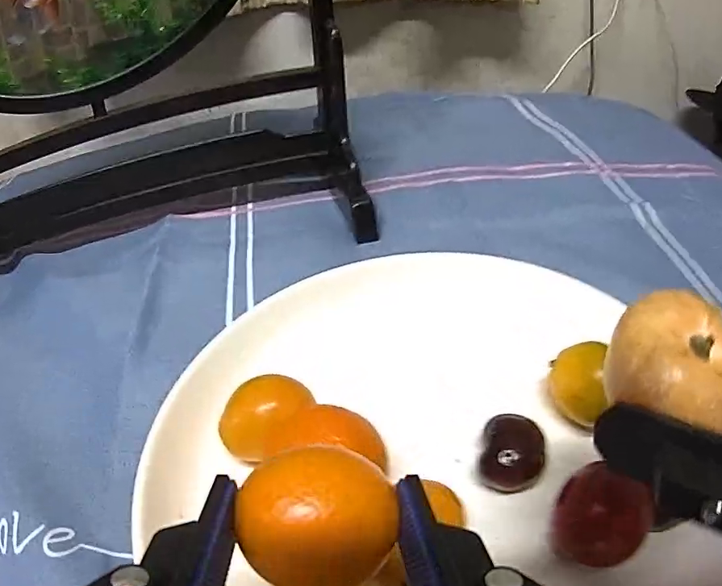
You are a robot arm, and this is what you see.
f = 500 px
> Find the distance between the yellow fruit at (581, 381) and the camera.
197 millimeters
> Find the distance between the dark plum at (512, 454) and the camera.
179 millimeters
> Find the distance between the tan pear-like fruit at (678, 361) and the camera.
96 millimeters
> Find the distance between the black stand at (120, 172) and the camera.
342 millimeters
> Find the distance between the red fruit at (601, 514) and the camera.
143 millimeters
